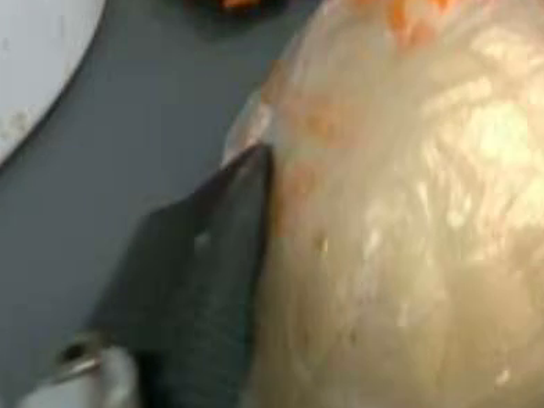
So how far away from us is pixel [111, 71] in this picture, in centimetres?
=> The depth is 22.0 cm.
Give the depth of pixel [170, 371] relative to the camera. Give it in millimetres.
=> That's 94 mm.
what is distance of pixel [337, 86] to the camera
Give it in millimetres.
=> 123 mm from the camera.
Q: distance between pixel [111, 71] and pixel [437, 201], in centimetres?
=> Looks like 14.0 cm.
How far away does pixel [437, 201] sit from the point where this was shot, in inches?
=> The depth is 4.2 in.
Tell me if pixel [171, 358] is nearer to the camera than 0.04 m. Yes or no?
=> no
